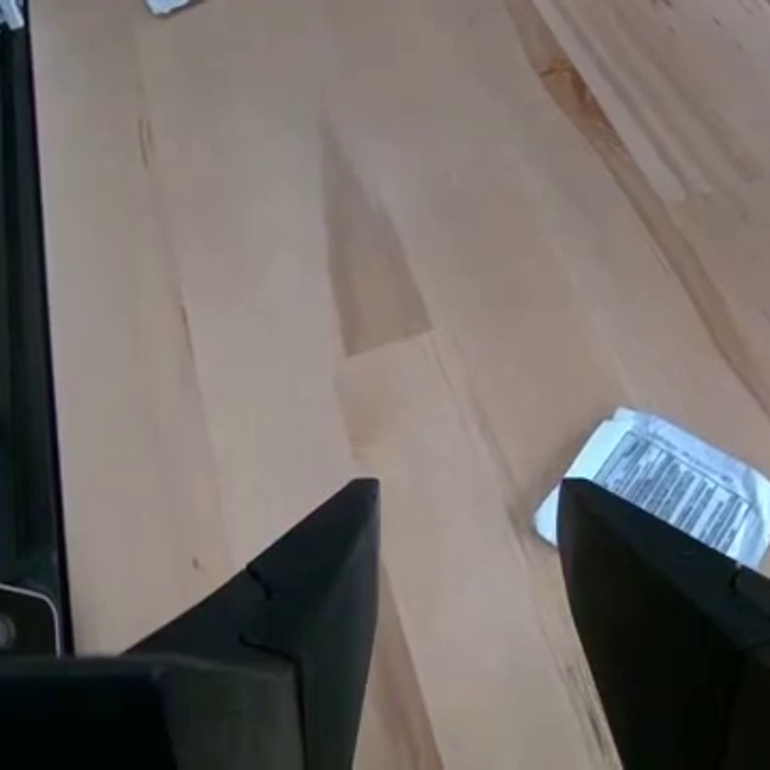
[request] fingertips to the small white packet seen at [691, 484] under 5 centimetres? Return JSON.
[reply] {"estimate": false}
